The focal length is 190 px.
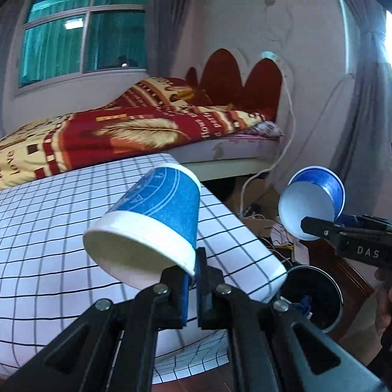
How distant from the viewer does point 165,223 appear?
93mm

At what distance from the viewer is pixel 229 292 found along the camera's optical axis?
0.225ft

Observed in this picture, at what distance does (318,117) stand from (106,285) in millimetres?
1070

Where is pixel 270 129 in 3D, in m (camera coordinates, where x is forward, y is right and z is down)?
(0.875, 0.393, -0.356)

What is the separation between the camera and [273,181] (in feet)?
3.679

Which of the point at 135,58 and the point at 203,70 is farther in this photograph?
the point at 135,58

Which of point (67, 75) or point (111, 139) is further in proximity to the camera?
point (67, 75)

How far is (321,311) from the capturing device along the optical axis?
0.420 metres

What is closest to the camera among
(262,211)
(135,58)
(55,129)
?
(55,129)

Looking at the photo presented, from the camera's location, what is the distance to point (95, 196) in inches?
14.67

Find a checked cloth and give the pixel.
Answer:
[31,242]

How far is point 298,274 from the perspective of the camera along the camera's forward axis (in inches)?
19.13

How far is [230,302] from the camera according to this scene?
0.063 meters

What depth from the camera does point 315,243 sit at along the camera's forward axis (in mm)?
855

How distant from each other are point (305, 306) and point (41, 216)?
0.779 metres

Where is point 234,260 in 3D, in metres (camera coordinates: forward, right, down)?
(0.250, 0.056, 0.093)

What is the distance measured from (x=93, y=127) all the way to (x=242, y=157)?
68.7cm

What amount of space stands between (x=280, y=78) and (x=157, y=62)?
1.420m

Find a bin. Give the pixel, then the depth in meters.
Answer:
(318, 298), 0.457 meters
